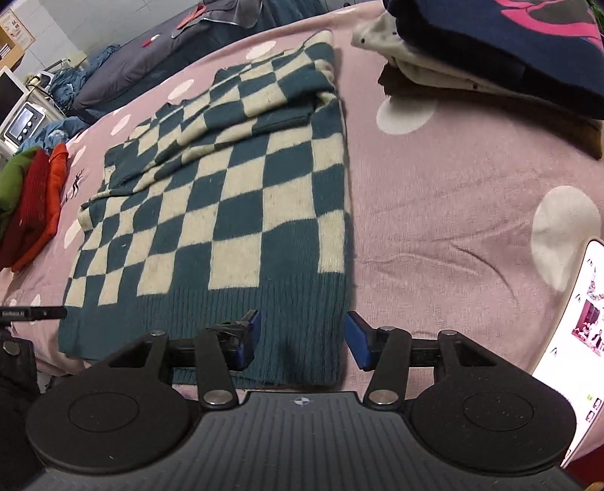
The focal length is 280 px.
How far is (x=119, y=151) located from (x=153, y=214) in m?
0.218

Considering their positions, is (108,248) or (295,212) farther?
(108,248)

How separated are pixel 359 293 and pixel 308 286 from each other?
3.5cm

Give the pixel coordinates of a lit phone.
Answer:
(574, 340)

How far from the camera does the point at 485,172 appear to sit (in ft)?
0.562

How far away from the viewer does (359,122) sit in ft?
0.789

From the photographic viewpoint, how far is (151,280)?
0.827 feet

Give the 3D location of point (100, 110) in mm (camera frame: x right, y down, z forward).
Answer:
(-1137, -781, 1111)

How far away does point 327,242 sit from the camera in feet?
0.655

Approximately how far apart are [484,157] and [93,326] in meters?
0.433

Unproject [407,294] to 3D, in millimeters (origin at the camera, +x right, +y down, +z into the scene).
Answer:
(67, 28, 171)

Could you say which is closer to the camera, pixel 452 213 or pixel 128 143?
pixel 452 213

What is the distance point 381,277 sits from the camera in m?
0.182

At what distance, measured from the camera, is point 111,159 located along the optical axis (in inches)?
15.59

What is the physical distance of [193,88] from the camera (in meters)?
0.452

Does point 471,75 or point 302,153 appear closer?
point 471,75

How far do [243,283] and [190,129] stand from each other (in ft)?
0.721

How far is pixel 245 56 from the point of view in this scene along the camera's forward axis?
0.435m
